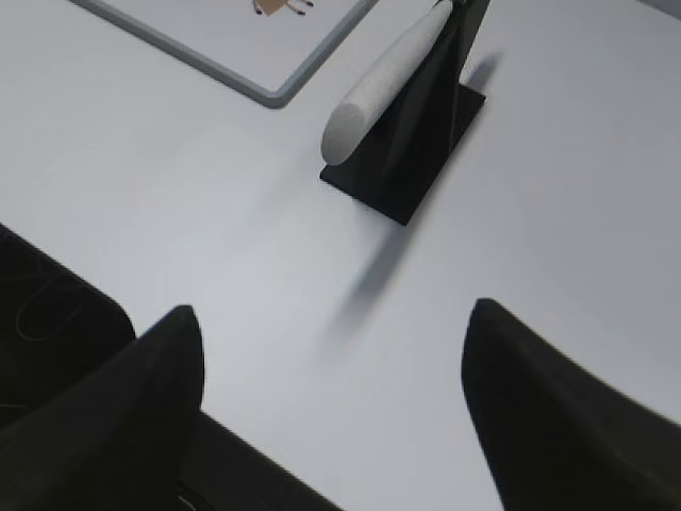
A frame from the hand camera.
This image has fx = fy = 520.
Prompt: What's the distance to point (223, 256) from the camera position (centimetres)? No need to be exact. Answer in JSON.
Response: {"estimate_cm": 37}

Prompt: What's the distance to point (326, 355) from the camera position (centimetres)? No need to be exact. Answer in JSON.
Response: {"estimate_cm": 34}

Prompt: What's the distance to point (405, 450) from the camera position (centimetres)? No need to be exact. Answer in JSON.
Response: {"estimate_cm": 32}

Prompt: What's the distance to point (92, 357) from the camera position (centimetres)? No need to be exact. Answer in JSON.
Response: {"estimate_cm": 32}

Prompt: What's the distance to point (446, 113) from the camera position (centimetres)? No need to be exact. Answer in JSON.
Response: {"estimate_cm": 40}

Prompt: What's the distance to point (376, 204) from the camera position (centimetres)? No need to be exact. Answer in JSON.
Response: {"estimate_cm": 39}

